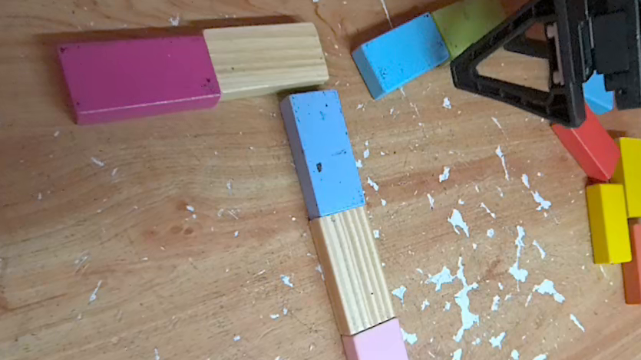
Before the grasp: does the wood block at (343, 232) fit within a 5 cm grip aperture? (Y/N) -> Y
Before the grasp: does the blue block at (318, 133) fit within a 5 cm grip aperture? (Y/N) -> Y
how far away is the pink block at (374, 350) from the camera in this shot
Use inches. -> Around 10.8 in.
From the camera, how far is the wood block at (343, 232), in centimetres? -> Approximately 27.1 cm.
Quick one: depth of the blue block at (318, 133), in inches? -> Depth: 10.6 in.
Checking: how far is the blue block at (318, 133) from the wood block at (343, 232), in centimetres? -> Around 5.0 cm.
